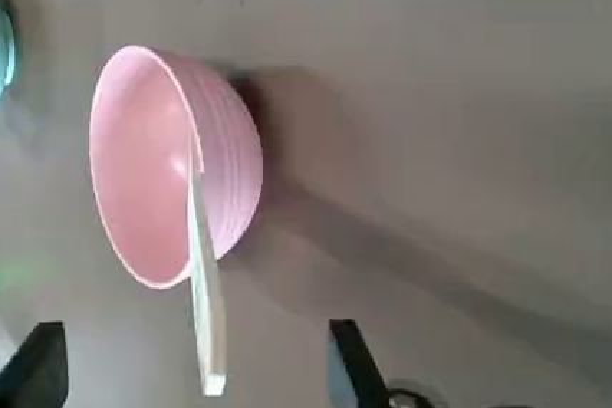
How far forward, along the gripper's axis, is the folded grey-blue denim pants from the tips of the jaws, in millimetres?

I'd need a view that shows the folded grey-blue denim pants, and this one doesn't.

Before approaching the wooden spoon at column 206, row 286, how far must I move horizontally and vertically to be lined up, in millimetres?

2 millimeters right, 16 millimeters up

